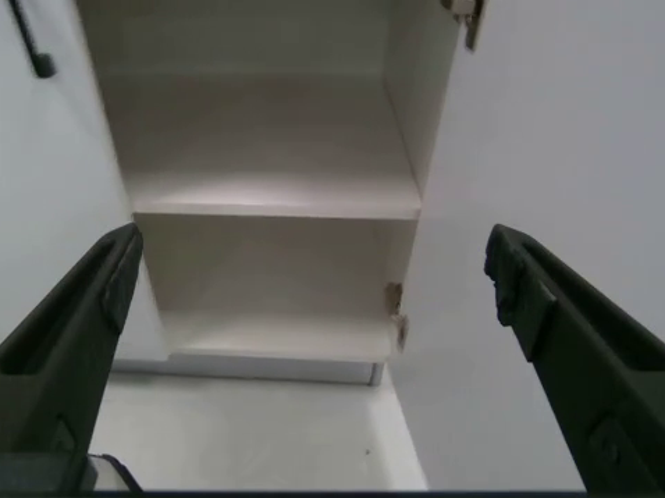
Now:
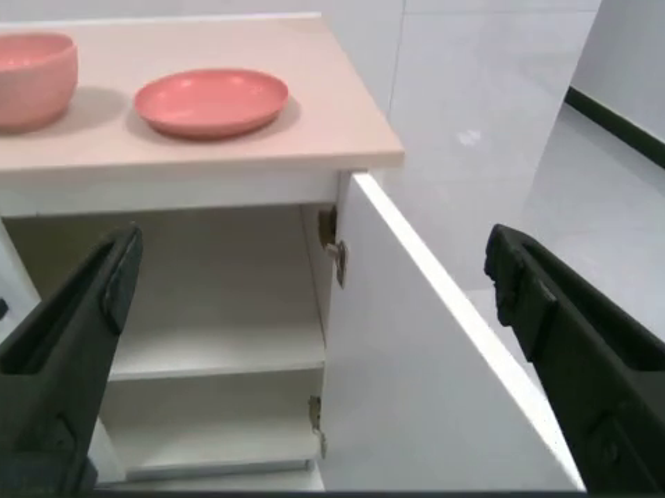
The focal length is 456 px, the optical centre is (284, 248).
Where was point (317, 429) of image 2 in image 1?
[396, 314]
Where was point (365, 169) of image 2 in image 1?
out of view
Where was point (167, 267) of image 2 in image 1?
[234, 123]
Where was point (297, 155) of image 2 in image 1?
out of view
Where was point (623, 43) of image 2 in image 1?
out of view
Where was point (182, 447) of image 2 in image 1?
[234, 334]
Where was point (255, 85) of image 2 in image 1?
out of view
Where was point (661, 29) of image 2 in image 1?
out of view
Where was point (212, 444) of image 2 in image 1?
[267, 335]
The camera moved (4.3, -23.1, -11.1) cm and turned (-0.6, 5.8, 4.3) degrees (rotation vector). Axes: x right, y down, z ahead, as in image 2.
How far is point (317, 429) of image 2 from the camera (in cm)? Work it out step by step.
Match in image 1: (396, 314)
Lens distortion: small
Corrected for the turn = (396, 314) rotated by (0.6, -5.8, -4.3) degrees = (352, 301)
Disparity in y = 301 - 429 = -128 px
Pixels from centre = 301 - 248 = 53 px
Depth = (focal length * move down - pixels from centre * move ahead) / disparity = (456 * (-23.1) - 53 * (-11.1)) / (-128) = (-10533.6 - (-588.3)) / (-128) = -9945.3 / (-128) = 77.7 cm
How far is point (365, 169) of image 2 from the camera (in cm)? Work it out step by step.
Match in image 1: out of view, so can't triangulate
Estimated depth ≈ 42.4 cm
